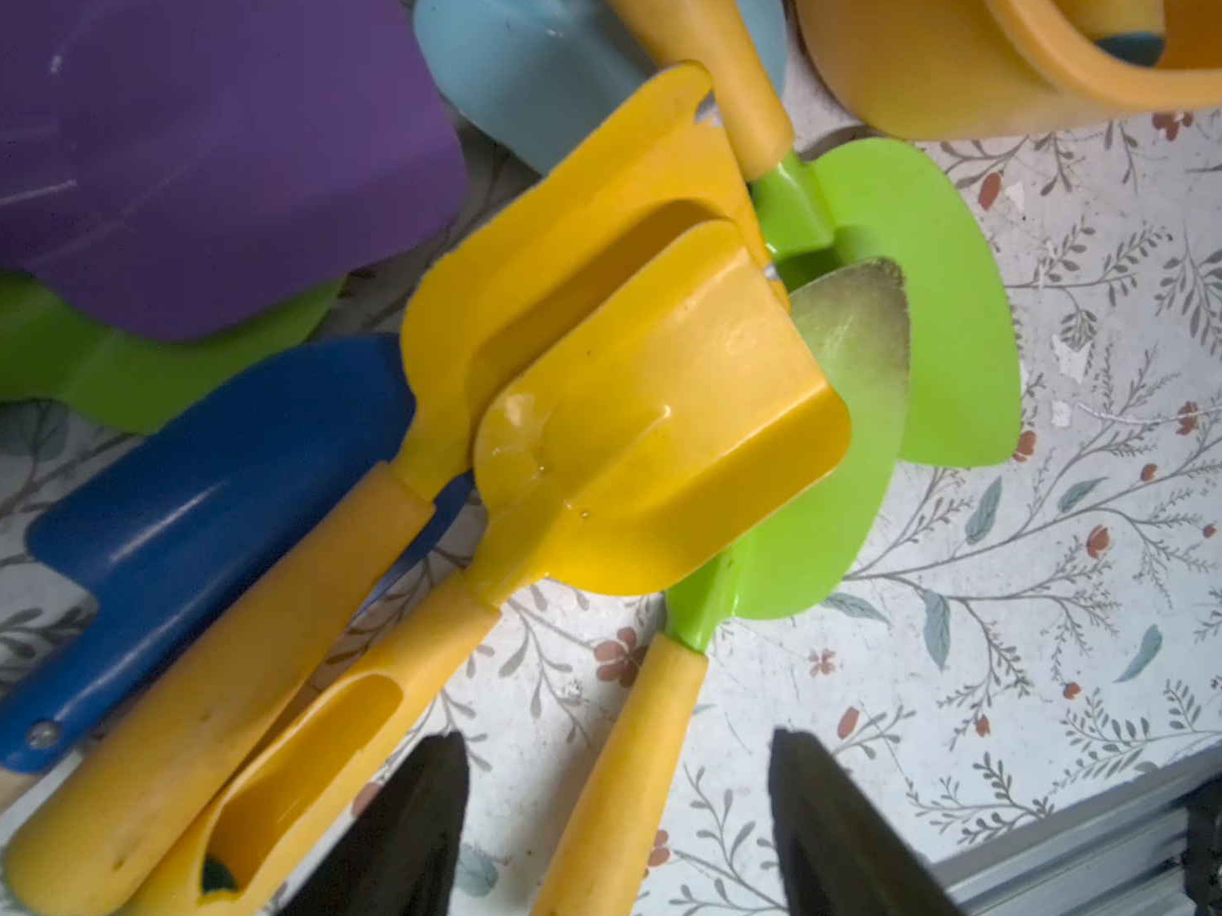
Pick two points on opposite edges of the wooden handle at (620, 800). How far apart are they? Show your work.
Physical span ≈ 2.0 cm
Endpoints: (585, 786), (660, 817)
Span in pixels = √((660 - 585)² + (817 - 786)²) = 81 px
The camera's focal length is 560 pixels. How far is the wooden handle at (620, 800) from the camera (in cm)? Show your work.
Depth = focal length × physical span / span in pixels = 560 × 2.0 / 81 = 13.8 cm
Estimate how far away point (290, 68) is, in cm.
10.1
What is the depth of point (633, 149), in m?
0.110
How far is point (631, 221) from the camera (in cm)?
11.9
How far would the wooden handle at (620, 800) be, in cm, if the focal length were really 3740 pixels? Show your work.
Depth = focal length × physical span / span in pixels = 3740 × 2.0 / 81 = 92.3 cm
